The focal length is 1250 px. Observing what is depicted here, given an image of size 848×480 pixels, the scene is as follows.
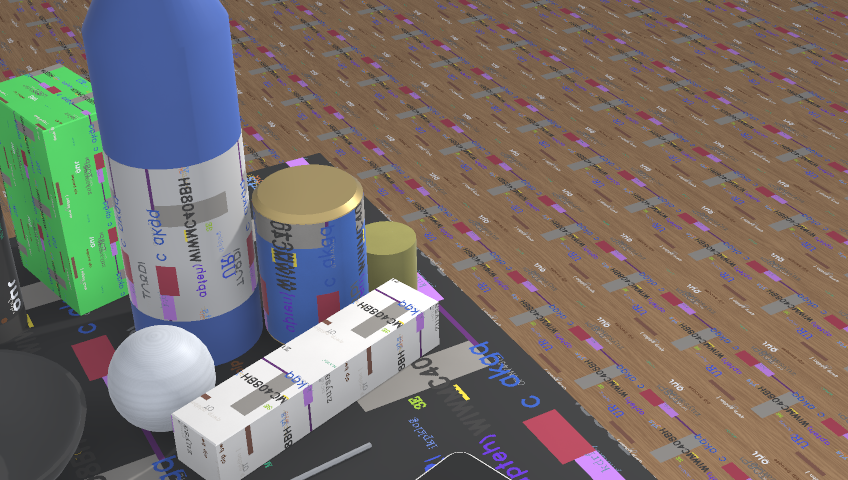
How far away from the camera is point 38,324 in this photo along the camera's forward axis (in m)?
0.890

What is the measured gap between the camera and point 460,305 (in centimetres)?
89.9

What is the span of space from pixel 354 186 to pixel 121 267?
7.79 inches

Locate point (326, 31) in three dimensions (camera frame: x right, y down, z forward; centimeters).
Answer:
(-22.2, -47.6, 284.2)

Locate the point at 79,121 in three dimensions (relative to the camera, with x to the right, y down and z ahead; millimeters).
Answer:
(-230, -79, 832)

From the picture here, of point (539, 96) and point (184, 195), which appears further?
point (539, 96)

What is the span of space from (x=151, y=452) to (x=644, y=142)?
1725mm

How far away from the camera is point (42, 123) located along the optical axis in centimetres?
82.6

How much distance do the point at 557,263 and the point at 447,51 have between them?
0.858m

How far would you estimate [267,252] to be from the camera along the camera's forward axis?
2.697 feet

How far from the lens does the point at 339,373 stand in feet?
2.581

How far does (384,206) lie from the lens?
2.187 m

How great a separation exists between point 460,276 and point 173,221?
124.0 centimetres

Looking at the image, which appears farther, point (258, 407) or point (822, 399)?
point (822, 399)

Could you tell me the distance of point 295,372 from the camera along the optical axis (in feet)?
2.553

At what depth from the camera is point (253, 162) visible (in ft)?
7.646

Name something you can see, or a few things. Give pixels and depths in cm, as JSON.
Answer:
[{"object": "box", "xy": [305, 382], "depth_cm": 77.0}]

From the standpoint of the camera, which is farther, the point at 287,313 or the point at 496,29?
the point at 496,29
